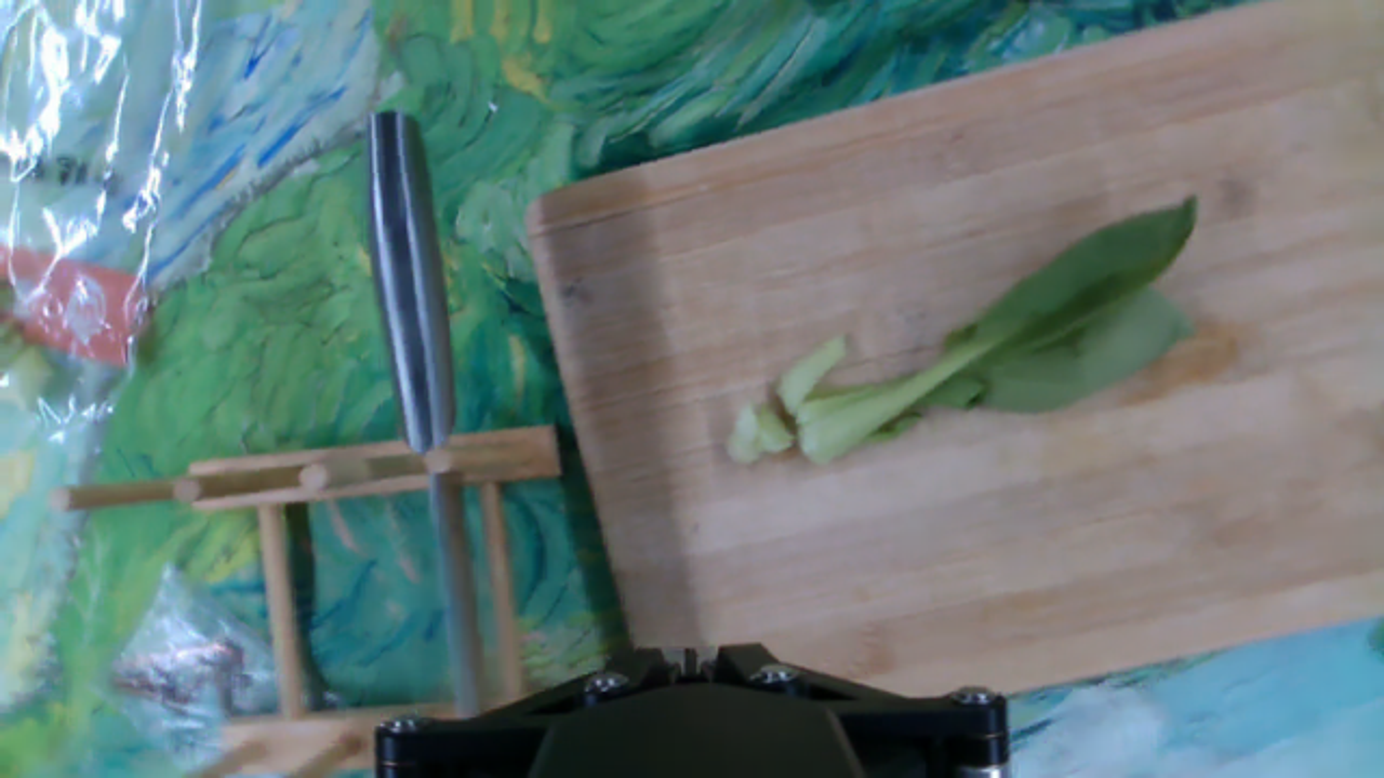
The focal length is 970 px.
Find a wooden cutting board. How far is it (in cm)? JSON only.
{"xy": [1017, 552], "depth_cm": 38.1}
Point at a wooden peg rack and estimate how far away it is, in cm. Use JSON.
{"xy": [305, 744], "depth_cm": 41.5}
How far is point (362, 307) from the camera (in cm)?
42.5
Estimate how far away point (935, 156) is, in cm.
38.4
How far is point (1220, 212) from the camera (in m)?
0.372
